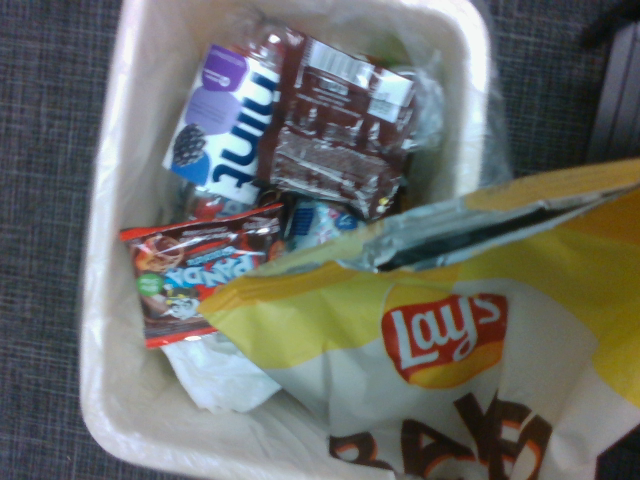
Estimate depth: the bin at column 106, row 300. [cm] 36.2 centimetres
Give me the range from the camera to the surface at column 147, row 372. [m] 0.425 metres
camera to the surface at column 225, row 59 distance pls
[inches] 14.8 inches
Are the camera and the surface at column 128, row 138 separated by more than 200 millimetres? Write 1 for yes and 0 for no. 1
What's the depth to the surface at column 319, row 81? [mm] 379 millimetres
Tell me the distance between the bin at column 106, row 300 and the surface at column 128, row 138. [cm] 9.7 centimetres
